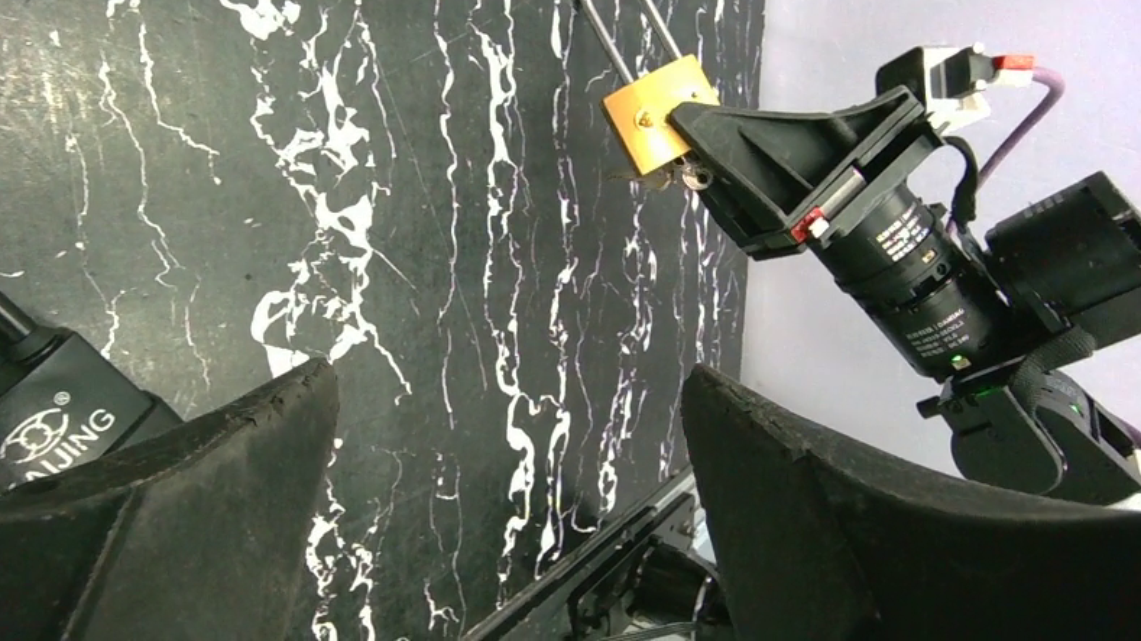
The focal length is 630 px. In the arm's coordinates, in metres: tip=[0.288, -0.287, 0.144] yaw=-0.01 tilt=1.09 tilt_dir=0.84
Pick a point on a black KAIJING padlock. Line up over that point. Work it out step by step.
Black KAIJING padlock: pixel (58, 410)
Spot straight below the gripper: (231, 314)
Offset right in the picture ~ -0.063 m
Offset up in the picture ~ -0.015 m
Picture right, in the arm's axes = (cos(yaw), sin(yaw)) = (cos(-0.01), sin(-0.01)) = (1.000, -0.010)
Picture up, in the arm's axes = (-sin(yaw), cos(yaw)) = (0.010, 1.000)
Move = offset right * picture right + offset up * picture up = -0.063 * (1.000, -0.010) + (-0.015) * (0.010, 1.000) = (-0.063, -0.014) m
New position = tip + move = (0.288, -0.287) + (-0.063, -0.014) = (0.225, -0.301) m
Length of the move = sqrt((-0.063)**2 + (-0.014)**2) = 0.065 m
Lined up before moving (within 0.02 m)? 0.065 >= 0.02, so no
